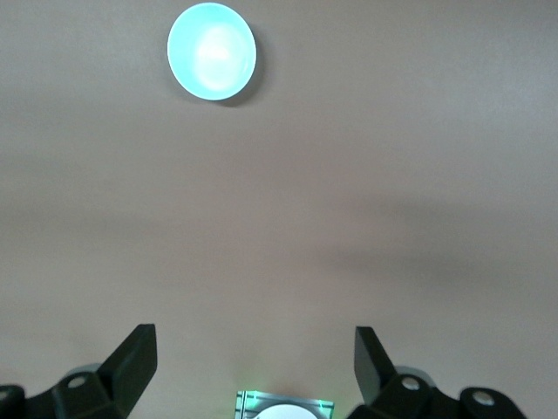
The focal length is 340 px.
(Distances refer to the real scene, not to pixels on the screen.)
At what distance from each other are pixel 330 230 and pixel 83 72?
45.4 centimetres

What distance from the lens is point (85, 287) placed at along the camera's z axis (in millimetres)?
606

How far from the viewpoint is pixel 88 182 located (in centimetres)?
55.2

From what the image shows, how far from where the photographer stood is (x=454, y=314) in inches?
23.07

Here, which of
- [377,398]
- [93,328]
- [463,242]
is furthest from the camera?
[93,328]

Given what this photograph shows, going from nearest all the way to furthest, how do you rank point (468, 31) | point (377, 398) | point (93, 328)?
point (377, 398) → point (468, 31) → point (93, 328)

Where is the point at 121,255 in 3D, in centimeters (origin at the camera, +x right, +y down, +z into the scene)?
(-27.8, 7.7, 58.5)

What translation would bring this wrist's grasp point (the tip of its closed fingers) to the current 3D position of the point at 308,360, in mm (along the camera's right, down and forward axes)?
(61, 217, 460)

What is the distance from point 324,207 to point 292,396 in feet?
1.26

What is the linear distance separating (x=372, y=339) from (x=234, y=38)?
1.543ft

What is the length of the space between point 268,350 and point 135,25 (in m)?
0.58

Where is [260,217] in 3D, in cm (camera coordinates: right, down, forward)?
(-3.4, 1.1, 55.5)

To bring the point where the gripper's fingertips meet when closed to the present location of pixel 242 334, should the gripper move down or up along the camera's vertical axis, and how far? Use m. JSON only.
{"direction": "down", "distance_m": 0.167}

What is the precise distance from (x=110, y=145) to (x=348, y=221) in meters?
0.40

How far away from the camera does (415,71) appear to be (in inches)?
19.22

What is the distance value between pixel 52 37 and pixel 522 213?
30.35 inches

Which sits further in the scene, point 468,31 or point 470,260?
point 470,260

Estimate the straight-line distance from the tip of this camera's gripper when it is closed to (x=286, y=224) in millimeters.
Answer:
395

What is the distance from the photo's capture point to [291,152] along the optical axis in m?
0.53

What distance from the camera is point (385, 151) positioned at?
521 millimetres

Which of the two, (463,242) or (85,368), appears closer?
(463,242)

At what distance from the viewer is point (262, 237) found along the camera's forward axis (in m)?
0.56

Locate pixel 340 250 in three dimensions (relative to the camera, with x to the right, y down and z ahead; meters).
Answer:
(0.099, 0.065, 0.563)

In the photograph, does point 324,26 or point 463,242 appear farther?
point 463,242

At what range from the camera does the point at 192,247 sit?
57.5 centimetres

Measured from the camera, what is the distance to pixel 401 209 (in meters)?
0.54

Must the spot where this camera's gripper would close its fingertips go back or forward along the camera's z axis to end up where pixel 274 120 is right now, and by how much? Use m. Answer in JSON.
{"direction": "forward", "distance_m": 0.352}
